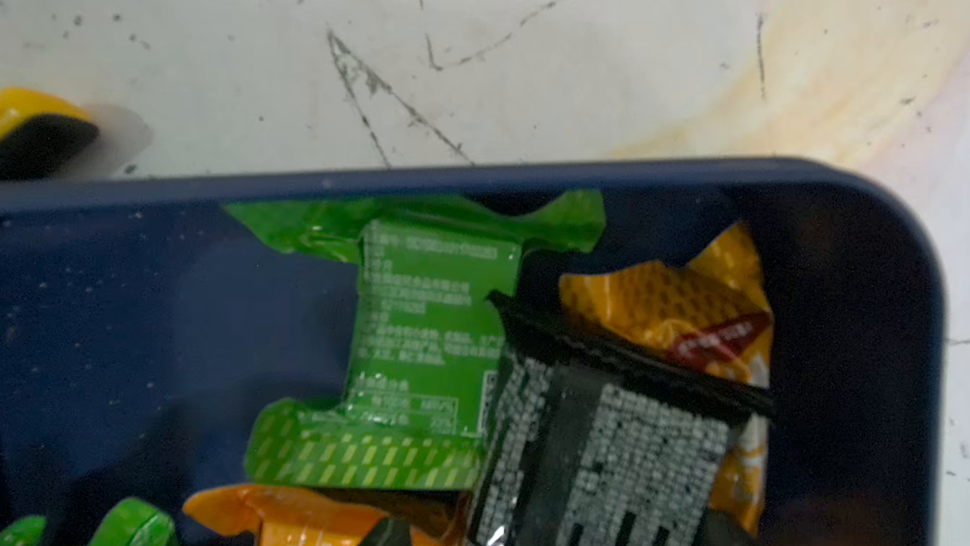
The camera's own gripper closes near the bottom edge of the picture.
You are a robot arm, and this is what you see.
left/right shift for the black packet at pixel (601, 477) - Right: 9 mm
